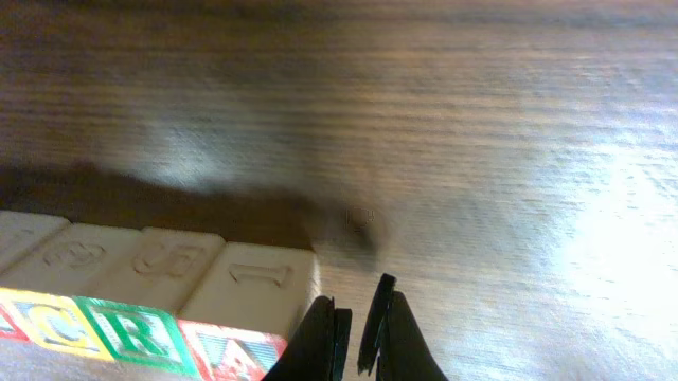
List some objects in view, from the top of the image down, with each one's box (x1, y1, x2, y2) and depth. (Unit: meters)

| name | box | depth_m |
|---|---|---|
| wooden alphabet block | [0, 211, 69, 273] | 0.116 |
| wooden alphabet block | [0, 224, 141, 295] | 0.105 |
| wooden alphabet block | [87, 228, 225, 312] | 0.099 |
| wooden alphabet block | [179, 242, 315, 339] | 0.094 |
| wooden alphabet block | [0, 289, 113, 361] | 0.102 |
| wooden alphabet block | [76, 297, 198, 376] | 0.095 |
| wooden alphabet block | [178, 321, 287, 381] | 0.091 |

